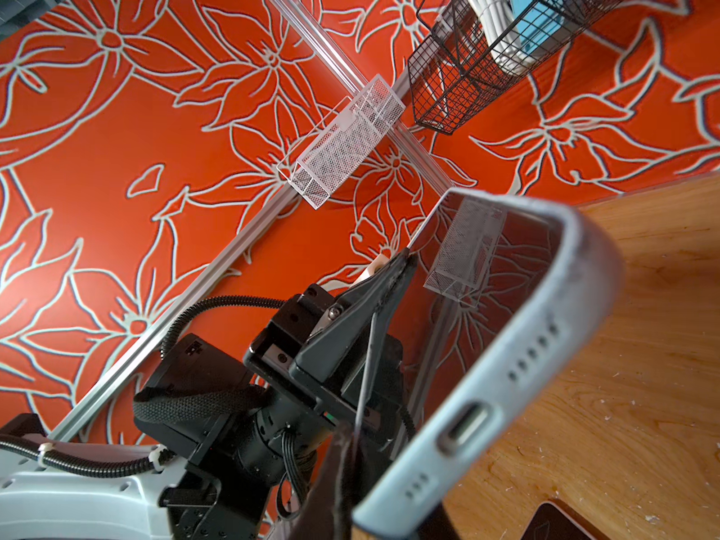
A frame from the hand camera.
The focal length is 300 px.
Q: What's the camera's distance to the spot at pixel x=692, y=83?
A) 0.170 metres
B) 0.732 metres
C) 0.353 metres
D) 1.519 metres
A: C
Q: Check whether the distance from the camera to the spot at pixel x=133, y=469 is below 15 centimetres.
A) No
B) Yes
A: A
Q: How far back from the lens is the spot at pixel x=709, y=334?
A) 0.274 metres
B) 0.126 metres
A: A
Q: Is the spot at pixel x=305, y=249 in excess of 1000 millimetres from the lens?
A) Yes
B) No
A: B
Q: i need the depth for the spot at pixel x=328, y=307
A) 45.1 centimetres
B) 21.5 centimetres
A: B
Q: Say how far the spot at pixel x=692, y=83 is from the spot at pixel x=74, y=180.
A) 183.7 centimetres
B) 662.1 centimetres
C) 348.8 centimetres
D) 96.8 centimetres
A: D
